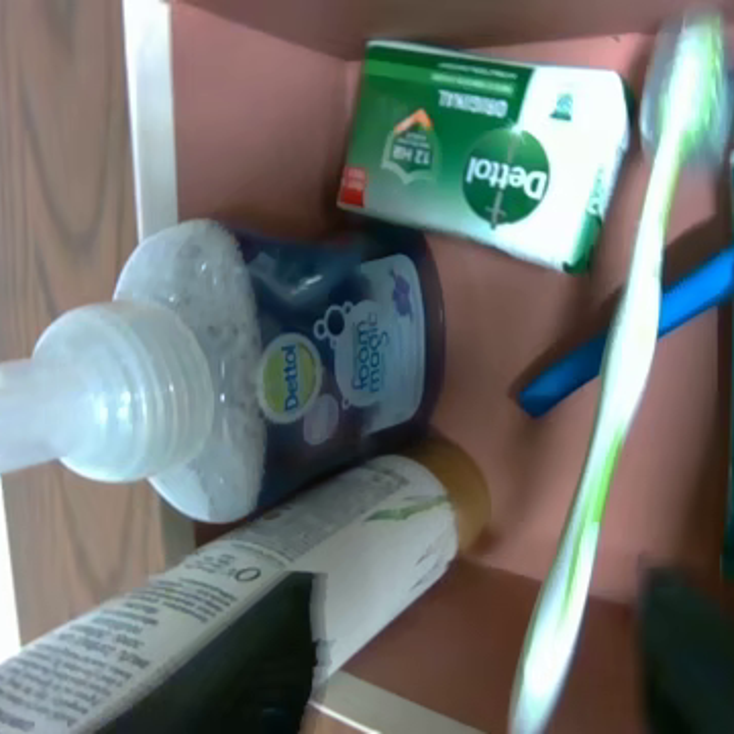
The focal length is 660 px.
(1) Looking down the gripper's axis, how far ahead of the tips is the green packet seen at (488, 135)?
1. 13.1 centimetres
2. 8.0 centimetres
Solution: 1.
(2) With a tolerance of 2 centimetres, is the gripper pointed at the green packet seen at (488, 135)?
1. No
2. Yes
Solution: 1.
